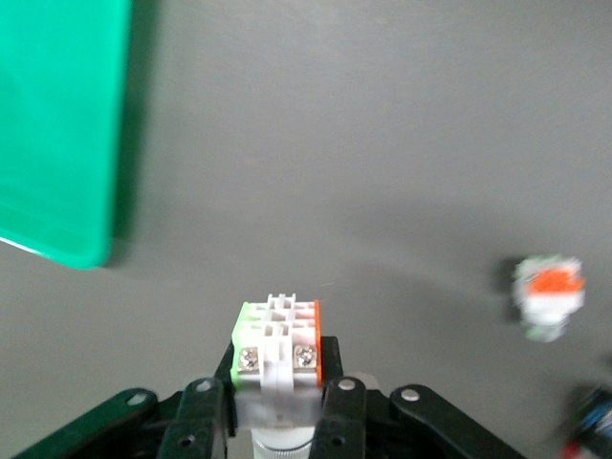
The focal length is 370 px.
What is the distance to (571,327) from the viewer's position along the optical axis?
31.0 cm

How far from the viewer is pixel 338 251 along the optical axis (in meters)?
0.335

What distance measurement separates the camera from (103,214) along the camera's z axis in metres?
0.345

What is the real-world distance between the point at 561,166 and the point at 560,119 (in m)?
0.035

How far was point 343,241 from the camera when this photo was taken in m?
0.331

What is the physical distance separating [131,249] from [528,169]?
1.221ft

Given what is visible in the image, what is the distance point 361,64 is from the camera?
0.284 m

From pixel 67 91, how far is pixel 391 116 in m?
0.299

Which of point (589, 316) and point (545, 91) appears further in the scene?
point (589, 316)

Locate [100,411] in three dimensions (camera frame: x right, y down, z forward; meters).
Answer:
(-0.059, 0.051, 0.104)

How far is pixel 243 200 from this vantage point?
1.115ft

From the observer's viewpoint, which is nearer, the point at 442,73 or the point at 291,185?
the point at 442,73

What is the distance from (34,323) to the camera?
45.0 cm

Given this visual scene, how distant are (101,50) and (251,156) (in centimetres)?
16.2

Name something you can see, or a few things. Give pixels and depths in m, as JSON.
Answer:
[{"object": "white-bodied button", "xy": [277, 339], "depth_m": 0.124}]

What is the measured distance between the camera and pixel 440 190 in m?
0.300

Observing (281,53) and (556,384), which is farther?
(556,384)

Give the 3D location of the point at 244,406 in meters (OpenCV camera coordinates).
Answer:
(-0.022, 0.058, 0.123)
